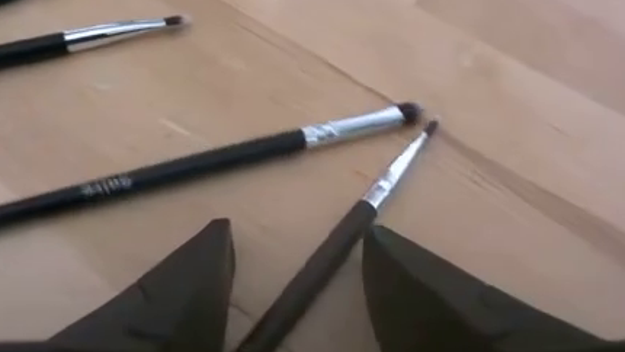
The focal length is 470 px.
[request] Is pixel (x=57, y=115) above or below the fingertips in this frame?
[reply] Above.
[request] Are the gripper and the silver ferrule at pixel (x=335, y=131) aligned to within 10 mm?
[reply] No
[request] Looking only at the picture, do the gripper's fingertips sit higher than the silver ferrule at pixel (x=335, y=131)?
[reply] No.
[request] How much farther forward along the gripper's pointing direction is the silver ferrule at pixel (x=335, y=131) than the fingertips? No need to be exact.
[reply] Approx. 2 cm.
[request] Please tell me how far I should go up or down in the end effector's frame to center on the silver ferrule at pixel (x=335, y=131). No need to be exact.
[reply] 2 cm up.
